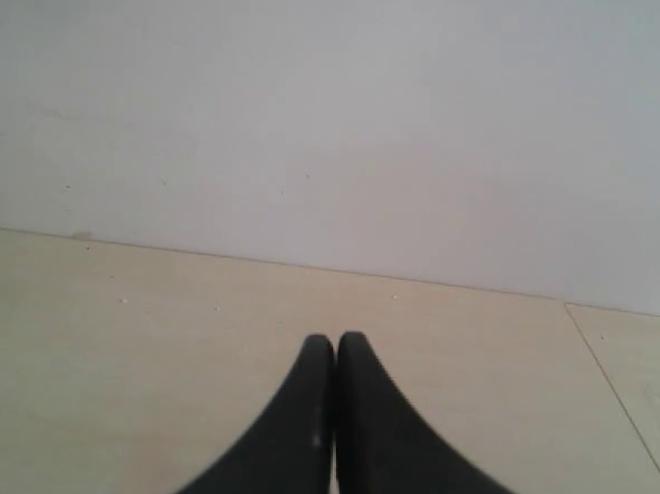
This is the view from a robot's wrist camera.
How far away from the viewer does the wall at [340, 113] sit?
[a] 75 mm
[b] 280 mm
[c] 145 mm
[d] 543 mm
[d]

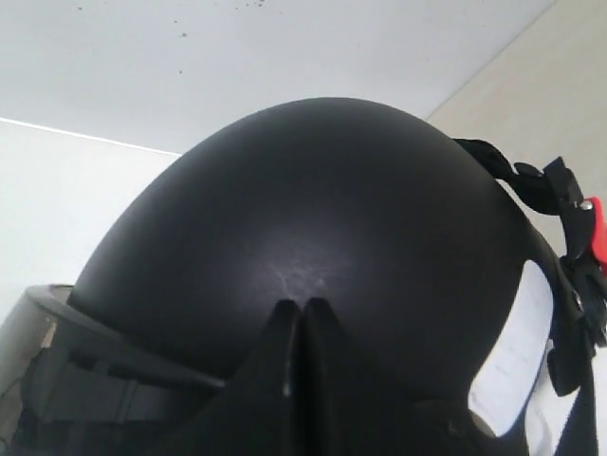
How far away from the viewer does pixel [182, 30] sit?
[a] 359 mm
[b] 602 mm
[b]

